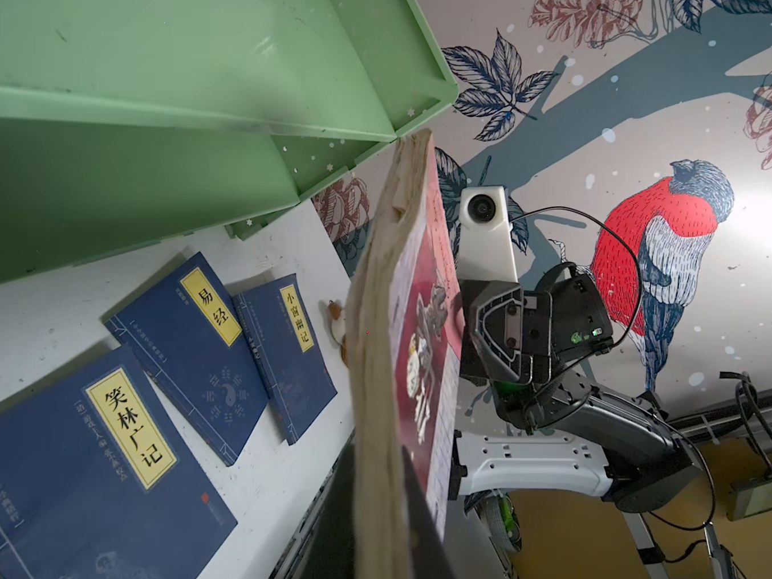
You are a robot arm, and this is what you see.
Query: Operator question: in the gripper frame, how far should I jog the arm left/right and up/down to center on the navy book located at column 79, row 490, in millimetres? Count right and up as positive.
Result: -211, -190
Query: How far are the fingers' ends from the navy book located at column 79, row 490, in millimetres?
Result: 307
